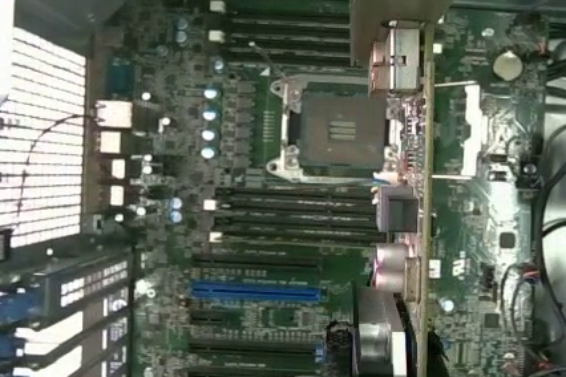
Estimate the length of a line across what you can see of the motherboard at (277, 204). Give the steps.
Actual span ~ 28.9 cm
Edge pixels: (110, 207), (527, 201)
Span in the image = sqrt((527 - 110)**2 + (207 - 201)**2) = 417 px
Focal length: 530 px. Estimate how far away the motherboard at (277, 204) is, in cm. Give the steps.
Distance from the camera = focal length * actual span / span in the image = 530 * 28.9 / 417 = 36.7 cm
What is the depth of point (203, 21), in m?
0.362
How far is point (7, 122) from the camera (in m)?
0.248
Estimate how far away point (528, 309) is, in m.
0.372
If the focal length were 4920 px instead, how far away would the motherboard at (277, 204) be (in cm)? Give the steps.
Distance from the camera = focal length * actual span / span in the image = 4920 * 28.9 / 417 = 341.0 cm
